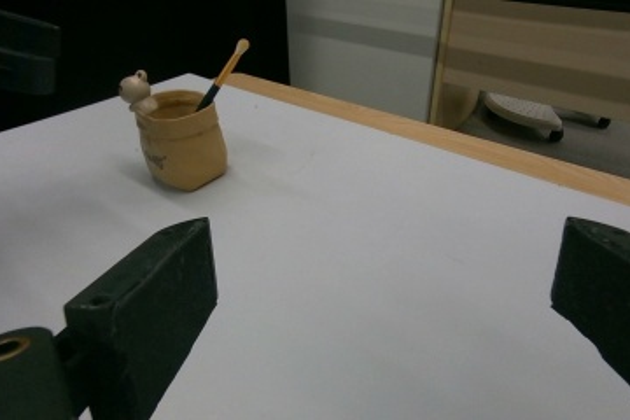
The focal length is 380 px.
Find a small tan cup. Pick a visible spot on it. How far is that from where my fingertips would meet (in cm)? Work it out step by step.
Where the fingertips would meet: at (378, 238), depth: about 11.2 cm
Small tan cup: at (184, 146), depth: about 34.9 cm
Forward = object depth - fingertip depth = 34.9 - 11.2 = 23.7 cm
Right of the fingertips: about -16.0 cm
Down from the fingertips: about -6.8 cm
Straight-line distance = sqrt(forward^2 + right^2 + down^2) = sqrt(23.7^2 + (-16.0)^2 + (-6.8)^2) = 29.4 cm
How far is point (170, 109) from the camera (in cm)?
38.3
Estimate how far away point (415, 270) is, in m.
0.296
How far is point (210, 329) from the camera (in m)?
0.250
